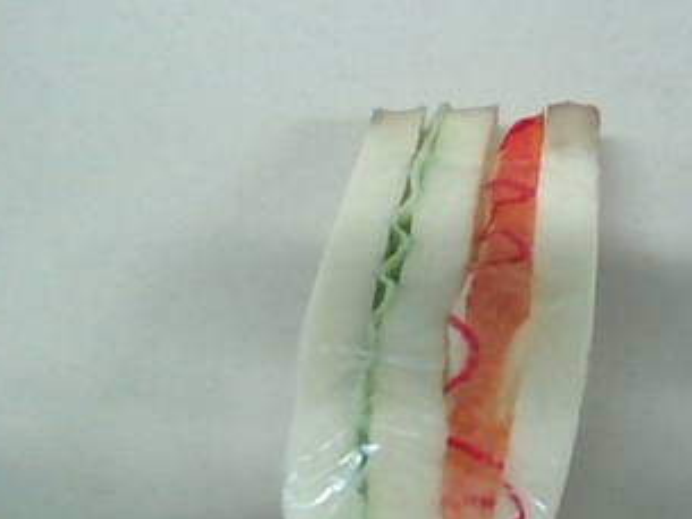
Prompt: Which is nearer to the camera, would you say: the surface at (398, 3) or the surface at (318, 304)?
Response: surface at (318, 304)

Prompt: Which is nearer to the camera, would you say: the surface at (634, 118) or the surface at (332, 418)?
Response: surface at (332, 418)

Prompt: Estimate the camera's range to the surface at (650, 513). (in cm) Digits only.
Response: 21.7

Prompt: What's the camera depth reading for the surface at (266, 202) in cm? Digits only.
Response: 21.8

